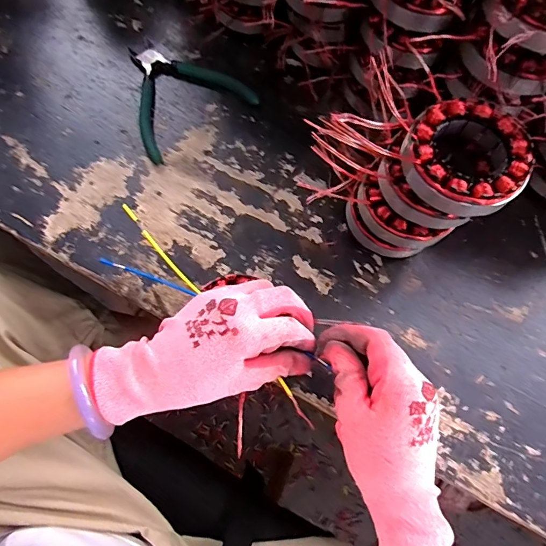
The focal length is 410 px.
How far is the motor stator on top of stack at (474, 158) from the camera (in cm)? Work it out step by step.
Edges: (401, 158), (533, 158)
True span parallel to the image plane ≈ 9.6 cm
Apparent span = 533 − 401 = 132 px
Depth = focal length × true span ÷ apparent span = 410 × 9.6 ÷ 132 = 29.8 cm
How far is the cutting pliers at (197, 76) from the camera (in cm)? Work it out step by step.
Edges: (140, 102), (259, 102)
True span parallel to the image plane ≈ 12.8 cm
Apparent span = 259 − 140 = 119 px
Depth = focal length × true span ÷ apparent span = 410 × 12.8 ÷ 119 = 44.1 cm
